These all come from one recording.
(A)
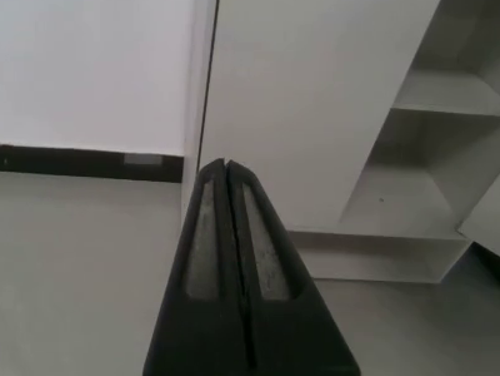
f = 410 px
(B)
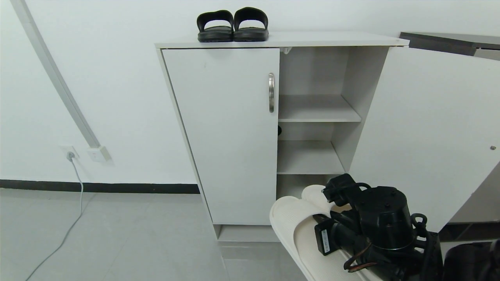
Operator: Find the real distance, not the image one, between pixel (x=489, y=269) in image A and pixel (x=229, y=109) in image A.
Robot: approximately 28.8 inches
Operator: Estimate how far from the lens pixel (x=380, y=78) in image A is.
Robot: approximately 21.9 inches
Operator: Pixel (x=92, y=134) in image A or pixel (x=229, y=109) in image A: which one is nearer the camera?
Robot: pixel (x=229, y=109) in image A
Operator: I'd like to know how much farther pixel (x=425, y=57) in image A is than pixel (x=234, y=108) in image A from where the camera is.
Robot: approximately 10.0 inches
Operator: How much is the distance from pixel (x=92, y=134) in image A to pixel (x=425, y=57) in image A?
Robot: approximately 26.5 inches
